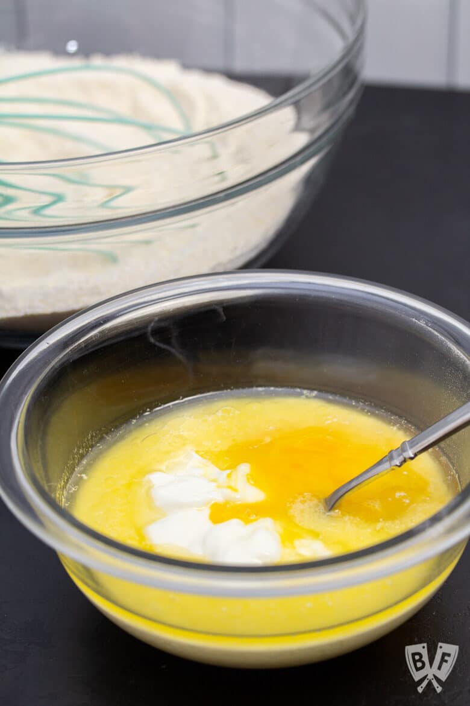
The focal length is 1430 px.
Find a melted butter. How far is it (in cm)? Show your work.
Location: (278, 469)
Endpoints: (80, 469), (449, 475)
Size in the image = √((449 - 80)² + (475 - 469)²) = 369 px
Actual size ≈ 13.3 cm
Distance = focal length × actual size / size in the image = 1430 × 13.3 / 369 = 51.5 cm
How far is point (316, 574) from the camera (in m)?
0.415
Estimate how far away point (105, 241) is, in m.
0.581
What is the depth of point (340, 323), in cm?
55.1
